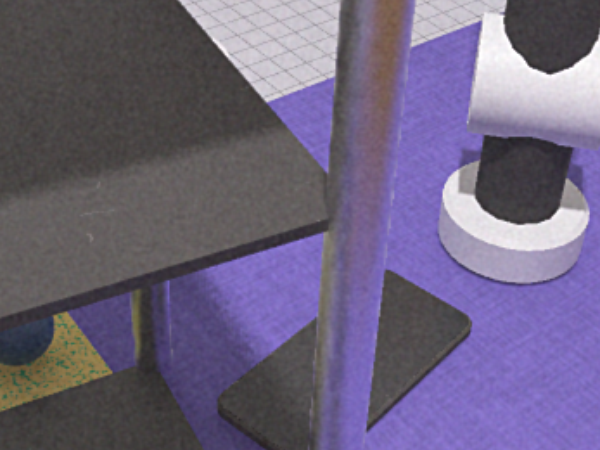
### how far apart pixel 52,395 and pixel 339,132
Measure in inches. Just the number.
13.9

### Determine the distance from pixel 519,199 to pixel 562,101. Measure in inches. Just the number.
3.2

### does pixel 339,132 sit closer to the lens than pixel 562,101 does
Yes.

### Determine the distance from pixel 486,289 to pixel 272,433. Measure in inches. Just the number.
7.2

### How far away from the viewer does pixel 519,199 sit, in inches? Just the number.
27.6

